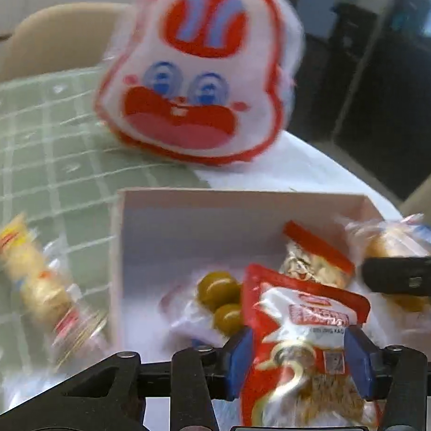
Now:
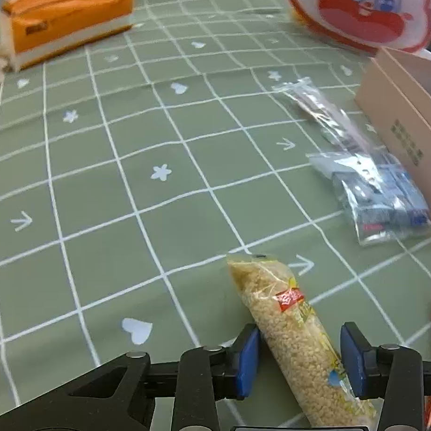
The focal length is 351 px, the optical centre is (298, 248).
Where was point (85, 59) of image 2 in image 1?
out of view
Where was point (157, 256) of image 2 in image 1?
out of view
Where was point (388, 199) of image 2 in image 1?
out of view
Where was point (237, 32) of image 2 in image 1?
[38, 161]
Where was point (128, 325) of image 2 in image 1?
out of view
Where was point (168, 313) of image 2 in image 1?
out of view
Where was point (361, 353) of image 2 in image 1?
on the gripper
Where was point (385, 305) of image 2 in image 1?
out of view
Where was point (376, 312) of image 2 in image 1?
out of view
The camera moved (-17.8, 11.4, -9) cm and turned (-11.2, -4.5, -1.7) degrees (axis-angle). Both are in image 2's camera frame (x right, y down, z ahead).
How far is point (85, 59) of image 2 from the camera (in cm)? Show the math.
Match in image 1: out of view, so can't triangulate
Depth by eye ≈ 28.1 cm
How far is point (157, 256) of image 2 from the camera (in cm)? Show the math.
Match in image 1: out of view, so can't triangulate
Depth by eye ≈ 18.4 cm
